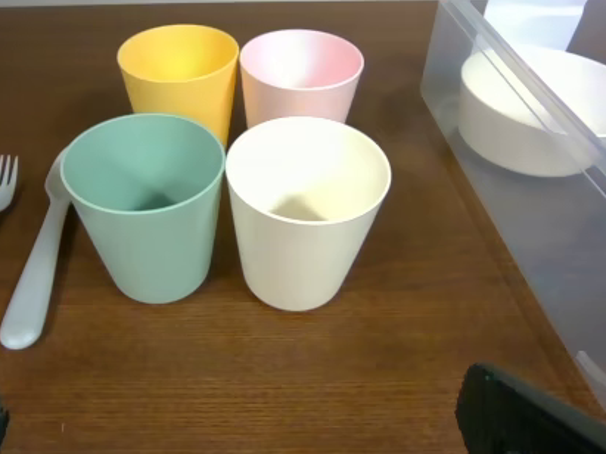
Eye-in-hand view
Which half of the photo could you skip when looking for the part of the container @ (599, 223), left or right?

left

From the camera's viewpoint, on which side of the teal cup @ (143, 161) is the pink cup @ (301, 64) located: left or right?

right

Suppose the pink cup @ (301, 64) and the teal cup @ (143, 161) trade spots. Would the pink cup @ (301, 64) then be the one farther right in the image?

no

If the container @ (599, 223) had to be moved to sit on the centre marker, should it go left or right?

left

